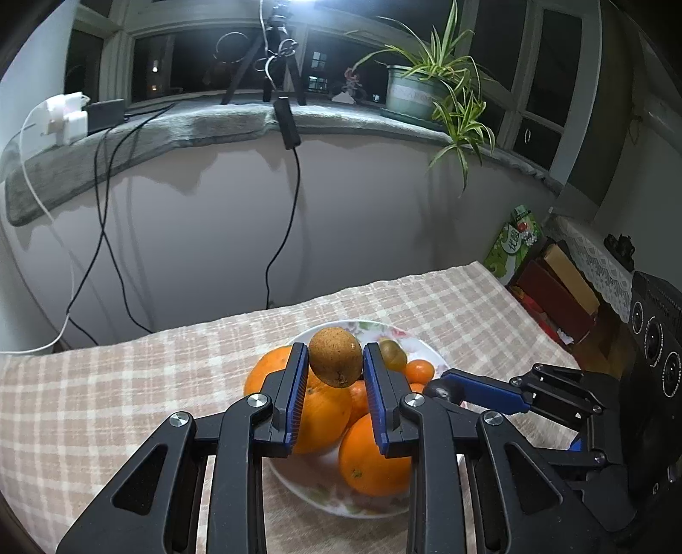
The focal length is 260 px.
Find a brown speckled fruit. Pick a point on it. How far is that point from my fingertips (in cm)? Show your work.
Where the fingertips would meet: pixel (335, 351), depth ≈ 13.1 cm
Brown speckled fruit: pixel (336, 356), depth ≈ 11.3 cm
Ahead = object depth − fingertip depth = 11.3 − 13.1 = -1.8 cm
Right of the fingertips ≈ 0.0 cm
Down from the fingertips ≈ -0.2 cm
Distance = √(ahead² + right² + down²) = √((-1.8)² + 0.0² + (-0.2)²) = 1.8 cm
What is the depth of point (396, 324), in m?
0.301
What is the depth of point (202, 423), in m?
0.069
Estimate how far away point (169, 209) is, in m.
0.295
